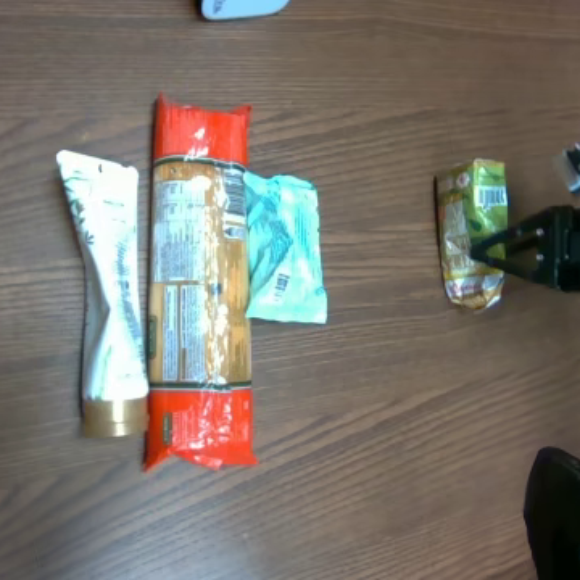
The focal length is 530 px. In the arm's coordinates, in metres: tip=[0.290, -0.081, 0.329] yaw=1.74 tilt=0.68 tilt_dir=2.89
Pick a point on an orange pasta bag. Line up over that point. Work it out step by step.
Orange pasta bag: at (198, 324)
Where the gripper would land: (110, 397)
Error right in the picture ≈ 0.064 m
Error up in the picture ≈ 0.055 m
Picture right, in the arm's axes = (cos(yaw), sin(yaw)) = (cos(1.74), sin(1.74)) = (-0.168, 0.986)
Picture up, in the arm's axes = (-sin(yaw), cos(yaw)) = (-0.986, -0.168)
Move = error right × picture right + error up × picture up = 0.064 × (-0.168, 0.986) + 0.055 × (-0.986, -0.168) = (-0.065, 0.054) m
Target = tip + move = (0.290, -0.081) + (-0.065, 0.054) = (0.225, -0.027) m
Distance to move = √((-0.065)² + 0.054²) = 0.085 m
Lined up already (within 0.02 m)? 0.085 ≥ 0.02, so no
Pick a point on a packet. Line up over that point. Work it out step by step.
Packet: at (289, 290)
Where the gripper would land: (110, 397)
Error right in the picture ≈ 0.142 m
Error up in the picture ≈ 0.087 m
Picture right, in the arm's axes = (cos(yaw), sin(yaw)) = (cos(1.74), sin(1.74)) = (-0.168, 0.986)
Picture up, in the arm's axes = (-sin(yaw), cos(yaw)) = (-0.986, -0.168)
Move = error right × picture right + error up × picture up = 0.142 × (-0.168, 0.986) + 0.087 × (-0.986, -0.168) = (-0.110, 0.125) m
Target = tip + move = (0.290, -0.081) + (-0.110, 0.125) = (0.180, 0.044) m
Distance to move = √((-0.110)² + 0.125²) = 0.167 m
Lined up already (within 0.02 m)? 0.167 ≥ 0.02, so no
